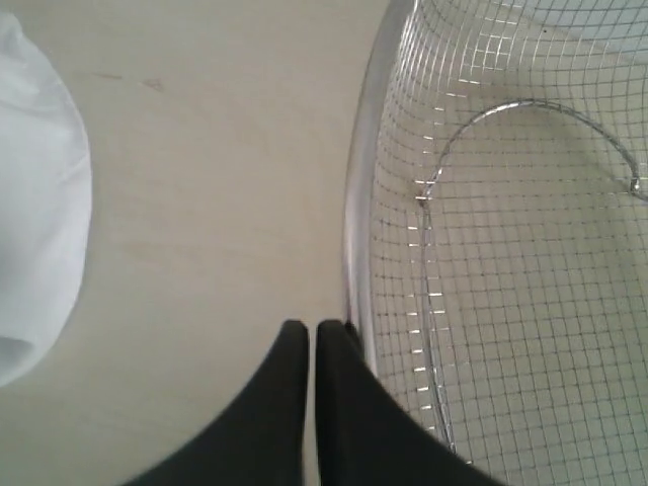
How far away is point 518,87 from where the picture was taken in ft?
0.790

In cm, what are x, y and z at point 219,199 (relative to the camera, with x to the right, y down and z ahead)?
(-4.0, -0.9, 19.2)

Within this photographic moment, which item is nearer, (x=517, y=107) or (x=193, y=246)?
(x=193, y=246)

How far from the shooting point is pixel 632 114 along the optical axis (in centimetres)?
24.9

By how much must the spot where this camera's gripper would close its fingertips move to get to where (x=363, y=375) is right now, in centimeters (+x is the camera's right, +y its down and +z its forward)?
(0.8, -0.5, -3.1)

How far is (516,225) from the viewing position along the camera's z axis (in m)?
0.219

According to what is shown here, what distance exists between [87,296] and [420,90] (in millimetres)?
161

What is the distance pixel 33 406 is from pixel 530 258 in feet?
0.635

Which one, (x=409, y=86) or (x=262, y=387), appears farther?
(x=409, y=86)

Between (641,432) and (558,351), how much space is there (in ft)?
0.149

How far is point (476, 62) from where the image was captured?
0.789 feet

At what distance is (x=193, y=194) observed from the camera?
19.0 cm

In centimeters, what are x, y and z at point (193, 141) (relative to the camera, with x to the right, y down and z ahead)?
(-5.1, -3.2, 19.7)

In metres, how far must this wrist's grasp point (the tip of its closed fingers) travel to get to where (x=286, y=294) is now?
0.068

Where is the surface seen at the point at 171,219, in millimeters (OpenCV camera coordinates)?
(-56, -1, 186)

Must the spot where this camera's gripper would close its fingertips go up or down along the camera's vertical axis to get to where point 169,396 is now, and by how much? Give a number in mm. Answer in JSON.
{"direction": "down", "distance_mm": 27}

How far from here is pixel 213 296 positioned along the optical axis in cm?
18.1

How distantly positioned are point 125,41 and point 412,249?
0.472 feet

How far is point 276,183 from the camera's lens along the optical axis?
19.9 centimetres

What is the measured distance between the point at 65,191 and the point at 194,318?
65 mm

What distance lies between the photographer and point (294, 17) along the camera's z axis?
0.223m

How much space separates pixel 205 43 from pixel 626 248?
20.6 cm

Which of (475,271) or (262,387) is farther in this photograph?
(475,271)

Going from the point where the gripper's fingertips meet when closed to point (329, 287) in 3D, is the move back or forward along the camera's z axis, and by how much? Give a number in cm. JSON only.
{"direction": "forward", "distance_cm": 7.1}

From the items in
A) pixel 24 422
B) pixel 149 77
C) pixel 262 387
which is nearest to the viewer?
pixel 262 387

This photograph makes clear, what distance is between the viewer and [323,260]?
19.3 centimetres

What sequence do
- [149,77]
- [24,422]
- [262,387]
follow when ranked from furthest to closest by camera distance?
[149,77] > [24,422] > [262,387]
